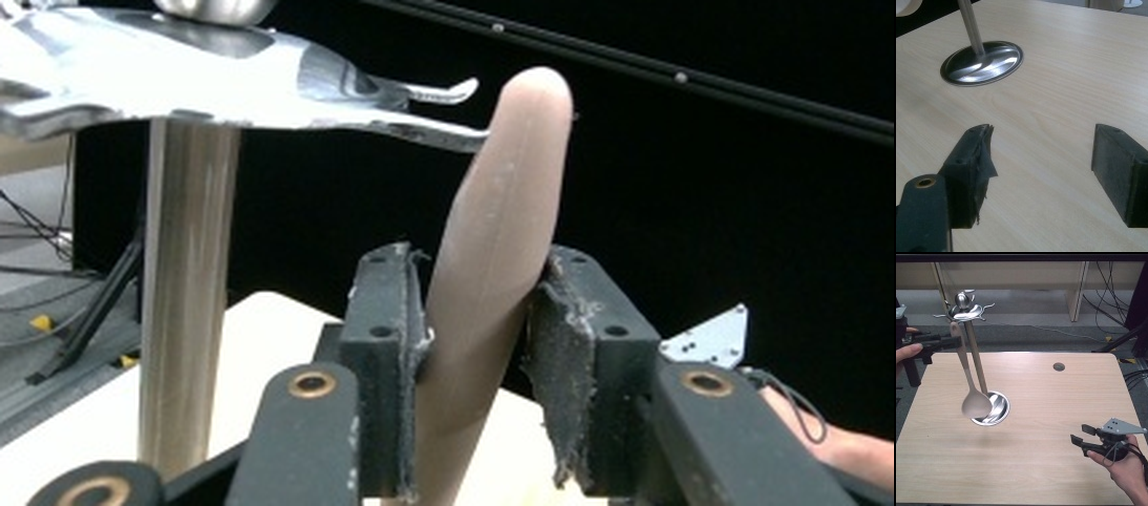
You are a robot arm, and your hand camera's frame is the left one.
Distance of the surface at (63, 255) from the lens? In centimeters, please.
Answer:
Looks like 181 centimeters.
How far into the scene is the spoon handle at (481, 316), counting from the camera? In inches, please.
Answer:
Close to 4 inches.
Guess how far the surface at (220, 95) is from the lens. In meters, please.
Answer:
0.10 meters or so.
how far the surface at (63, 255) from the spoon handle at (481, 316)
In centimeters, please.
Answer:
About 212 centimeters.
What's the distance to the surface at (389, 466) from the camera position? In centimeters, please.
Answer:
It's 8 centimeters away.
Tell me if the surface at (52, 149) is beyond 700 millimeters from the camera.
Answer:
Yep.
